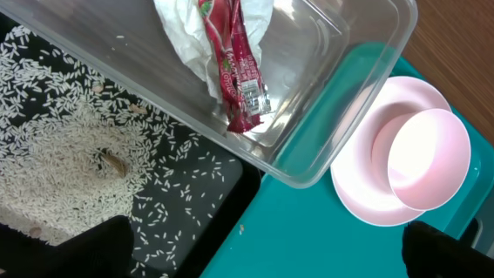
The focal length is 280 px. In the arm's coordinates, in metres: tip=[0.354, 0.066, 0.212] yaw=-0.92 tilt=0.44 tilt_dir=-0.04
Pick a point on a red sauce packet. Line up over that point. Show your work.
Red sauce packet: at (226, 27)
Spot straight below the gripper: (210, 140)
Offset right in the image ≈ 0.012 m
Offset up in the image ≈ 0.105 m
Image right, in the arm's axes = (cos(yaw), sin(yaw)) = (cos(-0.92), sin(-0.92)) = (0.606, -0.796)
Image up, in the arm's axes = (-sin(yaw), cos(yaw)) = (0.796, 0.606)
Move = offset right × image right + offset up × image up = 0.012 × (0.606, -0.796) + 0.105 × (0.796, 0.606) = (0.091, 0.054) m
Goal = tip + move = (0.354, 0.066) + (0.091, 0.054) = (0.445, 0.120) m
Length of the move = √(0.091² + 0.054²) = 0.106 m
Lined up to begin with (within 0.02 m)? 0.106 ≥ 0.02, so no
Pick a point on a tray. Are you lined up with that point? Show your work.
Tray: at (304, 245)
Spot straight below the gripper: (210, 140)
Offset right in the image ≈ 0.112 m
Offset up in the image ≈ -0.135 m
Image right, in the arm's axes = (cos(yaw), sin(yaw)) = (cos(-0.92), sin(-0.92)) = (0.606, -0.796)
Image up, in the arm's axes = (-sin(yaw), cos(yaw)) = (0.796, 0.606)
Move = offset right × image right + offset up × image up = 0.112 × (0.606, -0.796) + (-0.135) × (0.796, 0.606) = (-0.040, -0.171) m
Goal = tip + move = (0.354, 0.066) + (-0.040, -0.171) = (0.314, -0.105) m
Length of the move = √((-0.040)² + (-0.171)²) = 0.176 m
Lined up (within 0.02 m)? 0.176 ≥ 0.02, so no
